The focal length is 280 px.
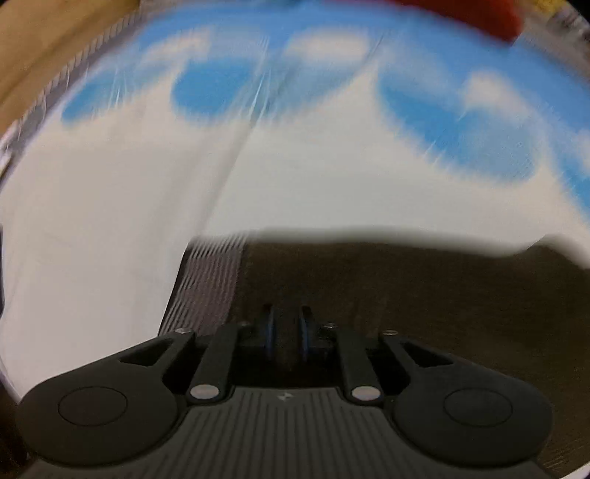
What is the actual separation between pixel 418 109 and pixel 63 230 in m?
0.443

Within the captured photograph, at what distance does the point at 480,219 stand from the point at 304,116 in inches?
8.30

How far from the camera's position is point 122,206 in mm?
236

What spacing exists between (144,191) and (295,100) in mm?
196

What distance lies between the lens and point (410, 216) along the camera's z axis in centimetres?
21.7

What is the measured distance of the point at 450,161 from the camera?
0.243 meters

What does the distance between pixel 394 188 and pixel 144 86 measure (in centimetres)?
38.6

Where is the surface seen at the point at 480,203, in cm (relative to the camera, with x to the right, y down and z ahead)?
(19.5, -4.0, 21.9)

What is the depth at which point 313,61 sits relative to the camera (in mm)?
326

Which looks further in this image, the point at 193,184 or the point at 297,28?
the point at 297,28

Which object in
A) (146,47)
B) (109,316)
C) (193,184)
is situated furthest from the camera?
(146,47)

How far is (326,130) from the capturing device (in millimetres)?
263

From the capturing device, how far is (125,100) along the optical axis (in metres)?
0.319

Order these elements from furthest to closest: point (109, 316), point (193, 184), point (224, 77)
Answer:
point (224, 77) → point (193, 184) → point (109, 316)

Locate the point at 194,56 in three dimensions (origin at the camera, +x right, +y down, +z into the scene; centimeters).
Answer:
(-15.4, -31.3, 35.7)

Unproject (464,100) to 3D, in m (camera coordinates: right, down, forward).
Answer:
(0.259, -0.208, 0.291)

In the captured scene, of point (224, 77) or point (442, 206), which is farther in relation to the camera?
point (224, 77)

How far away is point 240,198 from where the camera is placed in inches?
9.15

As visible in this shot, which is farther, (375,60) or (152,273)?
(375,60)

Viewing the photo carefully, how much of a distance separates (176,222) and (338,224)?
0.457 feet

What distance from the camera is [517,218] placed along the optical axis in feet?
0.684

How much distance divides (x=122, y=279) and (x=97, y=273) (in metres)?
0.033

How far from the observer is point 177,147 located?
0.865ft
